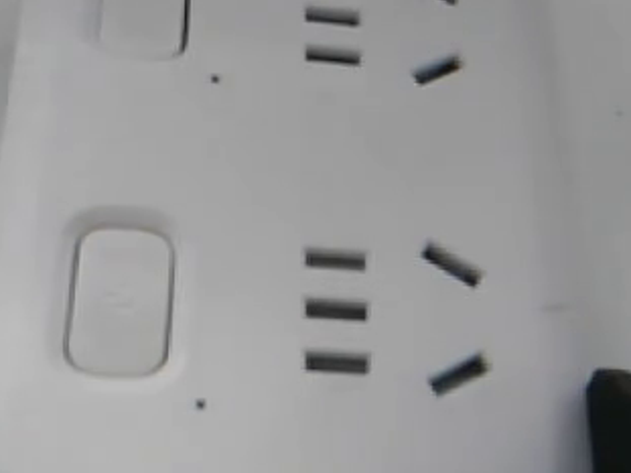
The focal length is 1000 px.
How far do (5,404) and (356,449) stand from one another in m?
0.035

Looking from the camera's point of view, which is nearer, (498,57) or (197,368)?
(197,368)

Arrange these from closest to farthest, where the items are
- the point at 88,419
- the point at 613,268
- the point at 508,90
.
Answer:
the point at 88,419 < the point at 508,90 < the point at 613,268

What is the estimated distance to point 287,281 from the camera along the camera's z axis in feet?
0.351

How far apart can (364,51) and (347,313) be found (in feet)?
0.110

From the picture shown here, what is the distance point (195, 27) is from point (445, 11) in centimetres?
3.2

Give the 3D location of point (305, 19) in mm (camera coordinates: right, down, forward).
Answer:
(-1, -27, 122)

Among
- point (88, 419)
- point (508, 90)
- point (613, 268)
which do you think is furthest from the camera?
point (613, 268)

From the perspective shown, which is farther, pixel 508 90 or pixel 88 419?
pixel 508 90

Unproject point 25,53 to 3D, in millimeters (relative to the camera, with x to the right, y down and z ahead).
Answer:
(-34, -22, 117)

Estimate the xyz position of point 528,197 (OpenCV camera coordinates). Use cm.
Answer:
(2.5, -0.5, 11.9)

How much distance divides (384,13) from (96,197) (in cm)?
4.4

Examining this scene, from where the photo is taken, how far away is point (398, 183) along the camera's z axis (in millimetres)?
115

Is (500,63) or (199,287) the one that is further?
(500,63)

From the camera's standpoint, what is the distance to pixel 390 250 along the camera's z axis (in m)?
0.111

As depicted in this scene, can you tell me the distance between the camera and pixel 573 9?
0.179m

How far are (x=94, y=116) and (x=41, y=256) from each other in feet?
0.059

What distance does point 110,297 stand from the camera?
0.339 feet

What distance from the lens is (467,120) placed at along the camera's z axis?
0.121 metres

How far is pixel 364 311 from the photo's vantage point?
10.9 centimetres

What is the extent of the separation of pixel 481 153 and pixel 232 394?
4.3 cm

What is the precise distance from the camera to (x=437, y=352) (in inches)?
4.22

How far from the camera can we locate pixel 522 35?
0.424 feet
